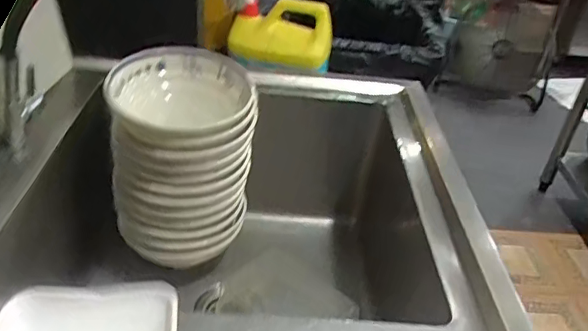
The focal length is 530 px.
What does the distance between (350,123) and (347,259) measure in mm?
286

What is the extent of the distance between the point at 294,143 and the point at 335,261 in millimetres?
255

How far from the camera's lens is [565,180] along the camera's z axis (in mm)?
2257

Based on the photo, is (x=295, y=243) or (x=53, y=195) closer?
(x=53, y=195)

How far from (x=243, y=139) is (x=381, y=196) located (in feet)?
0.95

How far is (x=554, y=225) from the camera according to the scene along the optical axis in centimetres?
220.2

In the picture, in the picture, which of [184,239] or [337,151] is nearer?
[184,239]

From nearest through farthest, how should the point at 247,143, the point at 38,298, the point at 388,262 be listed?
the point at 38,298 < the point at 247,143 < the point at 388,262

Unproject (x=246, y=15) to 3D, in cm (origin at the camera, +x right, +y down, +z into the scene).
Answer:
(-9.5, -29.9, 105.8)

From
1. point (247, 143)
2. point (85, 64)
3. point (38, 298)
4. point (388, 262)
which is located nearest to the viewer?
point (38, 298)

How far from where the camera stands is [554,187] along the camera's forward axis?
2293 mm

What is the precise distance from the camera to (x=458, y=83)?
2.75m

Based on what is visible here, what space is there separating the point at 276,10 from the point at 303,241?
46.9cm

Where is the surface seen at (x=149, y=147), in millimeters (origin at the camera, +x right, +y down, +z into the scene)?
(-205, -25, 756)

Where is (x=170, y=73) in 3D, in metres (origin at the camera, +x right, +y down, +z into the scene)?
(-0.199, -0.149, 0.858)

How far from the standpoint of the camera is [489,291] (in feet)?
1.95

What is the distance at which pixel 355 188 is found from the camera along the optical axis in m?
1.08

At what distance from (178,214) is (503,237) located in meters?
1.55

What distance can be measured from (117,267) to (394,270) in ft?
1.68

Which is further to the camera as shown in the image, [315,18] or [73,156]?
[315,18]

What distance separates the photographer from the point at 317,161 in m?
1.10

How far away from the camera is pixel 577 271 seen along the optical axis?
2021 mm

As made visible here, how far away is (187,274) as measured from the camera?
0.94 meters
